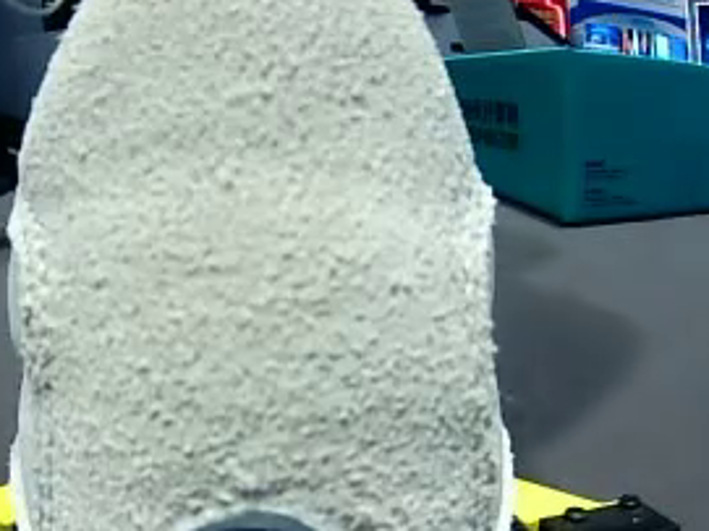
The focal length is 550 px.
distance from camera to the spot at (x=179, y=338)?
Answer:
6.0 centimetres.
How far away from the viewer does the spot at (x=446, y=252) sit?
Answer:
7.0 centimetres.
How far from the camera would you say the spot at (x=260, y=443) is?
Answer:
5.9 centimetres.
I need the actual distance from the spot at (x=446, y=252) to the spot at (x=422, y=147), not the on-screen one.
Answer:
1.4 centimetres.
